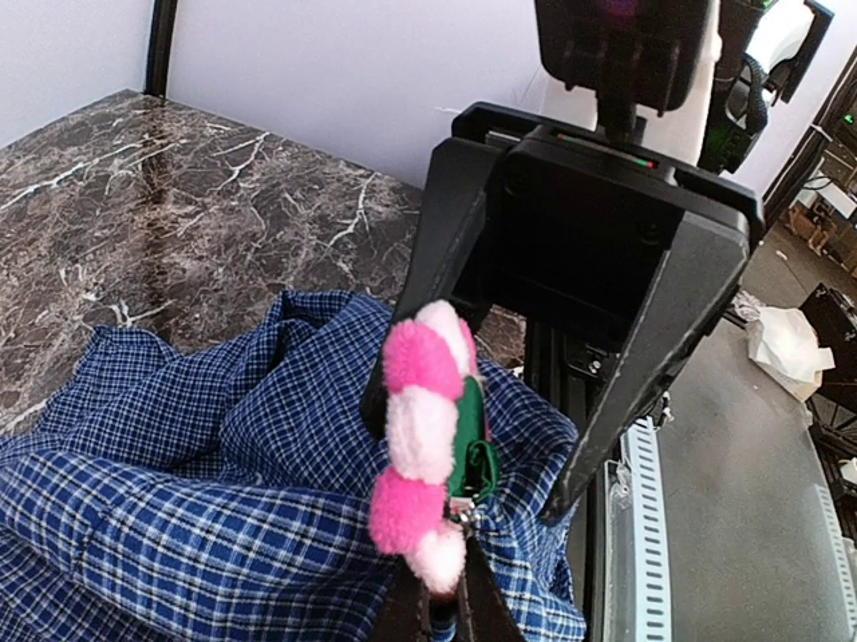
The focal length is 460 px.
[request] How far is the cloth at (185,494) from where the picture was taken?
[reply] 12.2 centimeters.
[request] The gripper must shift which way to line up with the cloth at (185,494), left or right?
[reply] Left.
